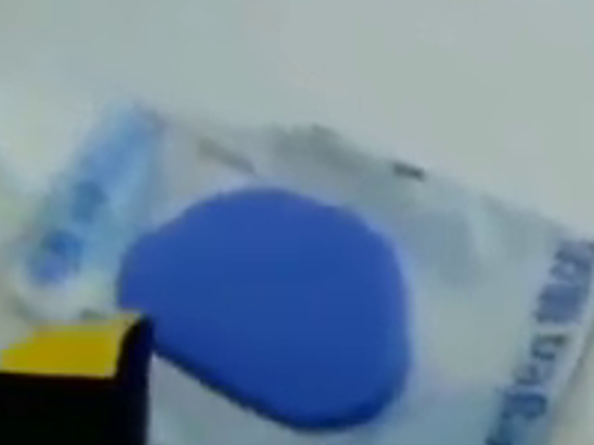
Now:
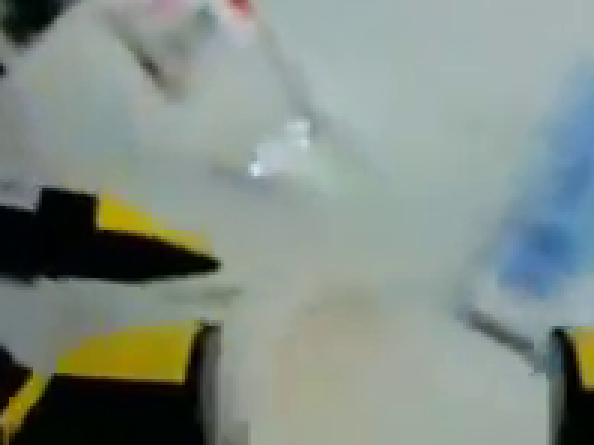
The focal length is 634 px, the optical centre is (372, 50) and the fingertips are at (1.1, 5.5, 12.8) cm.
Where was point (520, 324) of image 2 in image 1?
[35, 307]
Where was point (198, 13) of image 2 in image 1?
out of view
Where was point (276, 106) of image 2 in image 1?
out of view
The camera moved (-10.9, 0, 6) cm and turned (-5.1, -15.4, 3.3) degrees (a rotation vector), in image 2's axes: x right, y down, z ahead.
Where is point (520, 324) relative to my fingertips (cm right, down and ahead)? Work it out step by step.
Same point in image 1: (35, 307)
Lens distortion: too large to triangulate
Estimated depth ≈ 17.5 cm
Right of the camera ≈ 4.5 cm
Down from the camera ≈ 8.3 cm
Offset = (right, down, depth) − fingertips = (4.5, 8.3, 17.5) − (1.1, 5.5, 12.8) = (3.4, 2.8, 4.7) cm
Would the fingertips close on that exact spot? no
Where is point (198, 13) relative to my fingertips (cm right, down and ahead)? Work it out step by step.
Same point in image 1: out of view, so can't triangulate
Estimated depth ≈ 24.0 cm
Right of the camera ≈ -6.8 cm
Down from the camera ≈ -1.4 cm
Offset = (right, down, depth) − fingertips = (-6.8, -1.4, 24.0) − (1.1, 5.5, 12.8) = (-7.9, -6.9, 11.2) cm
Would the fingertips close on that exact spot? no
